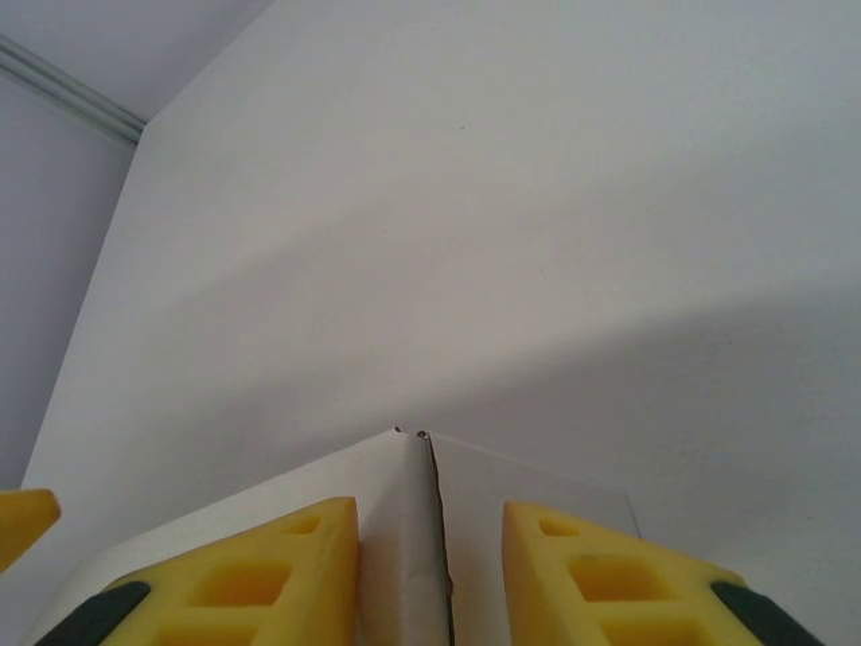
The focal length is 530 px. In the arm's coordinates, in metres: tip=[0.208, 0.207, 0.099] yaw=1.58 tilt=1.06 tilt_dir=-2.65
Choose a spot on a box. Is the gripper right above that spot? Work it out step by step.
Box: pixel (404, 539)
Going straight down, the gripper lands at: (438, 522)
Offset right in the image ~ 0.004 m
Offset up in the image ~ -0.003 m
Image right, in the arm's axes = (cos(yaw), sin(yaw)) = (cos(1.58), sin(1.58)) = (-0.009, 1.000)
Image up, in the arm's axes = (-sin(yaw), cos(yaw)) = (-1.000, -0.009)
Move = offset right * image right + offset up * image up = 0.004 * (-0.009, 1.000) + (-0.003) * (-1.000, -0.009) = (0.003, 0.004) m
Goal = tip + move = (0.208, 0.207) + (0.003, 0.004) = (0.211, 0.211) m
Length of the move = sqrt(0.003**2 + 0.004**2) = 0.005 m
Lined up (within 0.02 m)? 0.005 < 0.02, so yes
